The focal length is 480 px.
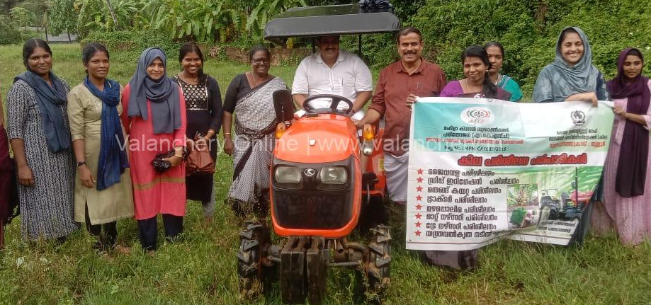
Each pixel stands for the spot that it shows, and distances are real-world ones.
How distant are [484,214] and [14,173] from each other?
3.64 meters

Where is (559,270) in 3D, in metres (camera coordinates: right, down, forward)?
(1.67, 0.85, 3.48)

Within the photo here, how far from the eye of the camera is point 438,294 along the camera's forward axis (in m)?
3.33

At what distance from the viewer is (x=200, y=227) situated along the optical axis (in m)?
4.44

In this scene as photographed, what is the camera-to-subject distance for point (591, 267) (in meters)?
3.52

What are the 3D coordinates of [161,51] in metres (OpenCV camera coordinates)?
(-1.37, -0.85, 3.91)

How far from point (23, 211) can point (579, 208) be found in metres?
4.24

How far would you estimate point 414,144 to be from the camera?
11.8 ft

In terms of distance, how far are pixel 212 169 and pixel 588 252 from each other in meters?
3.14

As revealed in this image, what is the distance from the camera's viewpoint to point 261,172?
4446mm

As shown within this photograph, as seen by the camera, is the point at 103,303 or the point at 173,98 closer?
the point at 103,303

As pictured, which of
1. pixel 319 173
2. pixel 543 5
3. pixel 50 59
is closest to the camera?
pixel 319 173

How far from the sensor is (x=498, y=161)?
3.60 meters

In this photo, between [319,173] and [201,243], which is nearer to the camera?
[319,173]

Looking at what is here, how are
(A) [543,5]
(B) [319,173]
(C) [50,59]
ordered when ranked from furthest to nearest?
(A) [543,5] > (C) [50,59] > (B) [319,173]

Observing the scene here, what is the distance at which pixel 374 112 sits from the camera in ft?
13.6

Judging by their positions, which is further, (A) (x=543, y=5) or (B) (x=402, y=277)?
(A) (x=543, y=5)

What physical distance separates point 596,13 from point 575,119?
7.28 meters

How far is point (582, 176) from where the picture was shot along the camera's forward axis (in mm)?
3689

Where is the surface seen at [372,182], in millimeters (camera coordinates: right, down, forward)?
(364, 235, 3687)

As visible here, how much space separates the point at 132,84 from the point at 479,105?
2.71 metres

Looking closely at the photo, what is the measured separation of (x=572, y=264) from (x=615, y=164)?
0.92 m

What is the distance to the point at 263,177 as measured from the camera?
14.6 ft
